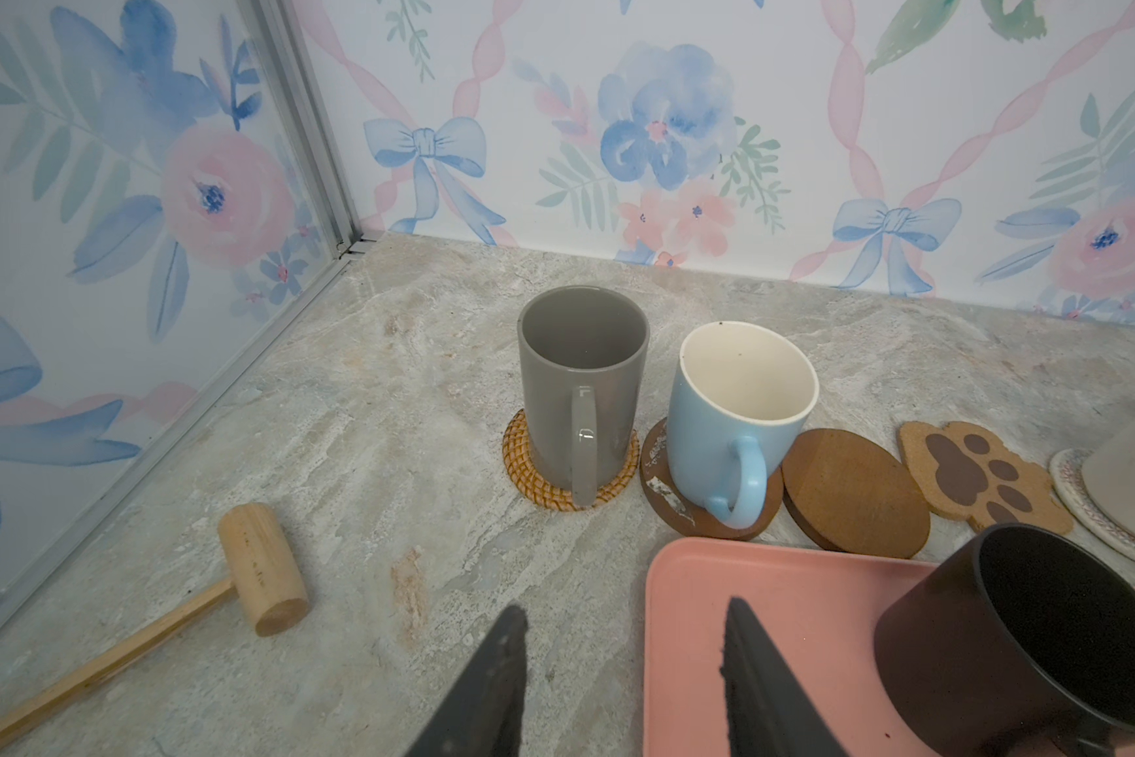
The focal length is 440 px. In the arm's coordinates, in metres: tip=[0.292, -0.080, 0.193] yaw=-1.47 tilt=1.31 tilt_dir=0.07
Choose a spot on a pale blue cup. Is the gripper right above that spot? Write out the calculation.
Pale blue cup: pixel (747, 385)
Spot straight below the gripper: below the picture
Offset right in the picture ≈ 0.103 m
Offset up in the picture ≈ 0.187 m
Picture right, in the arm's axes = (cos(yaw), sin(yaw)) = (cos(-1.47), sin(-1.47)) = (0.101, -0.995)
Picture up, in the arm's axes = (-sin(yaw), cos(yaw)) = (0.995, 0.101)
Move = offset right × picture right + offset up × picture up = 0.103 × (0.101, -0.995) + 0.187 × (0.995, 0.101) = (0.196, -0.084) m
New position = tip + move = (0.292, -0.080) + (0.196, -0.084) = (0.488, -0.164) m
Distance to move = √(0.196² + (-0.084)²) = 0.213 m
Lined up (within 0.02 m)? 0.213 ≥ 0.02, so no
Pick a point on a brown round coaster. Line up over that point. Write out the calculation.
Brown round coaster: pixel (538, 491)
Spot straight below the gripper: below the picture
Offset right in the picture ≈ -0.038 m
Offset up in the picture ≈ 0.149 m
Picture right, in the arm's axes = (cos(yaw), sin(yaw)) = (cos(-1.47), sin(-1.47)) = (0.101, -0.995)
Picture up, in the arm's axes = (-sin(yaw), cos(yaw)) = (0.995, 0.101)
Move = offset right × picture right + offset up × picture up = -0.038 × (0.101, -0.995) + 0.149 × (0.995, 0.101) = (0.144, 0.053) m
New position = tip + move = (0.292, -0.080) + (0.144, 0.053) = (0.436, -0.027) m
Distance to move = √(0.144² + 0.053²) = 0.153 m
Lined up to begin with (within 0.02 m)? 0.153 ≥ 0.02, so no
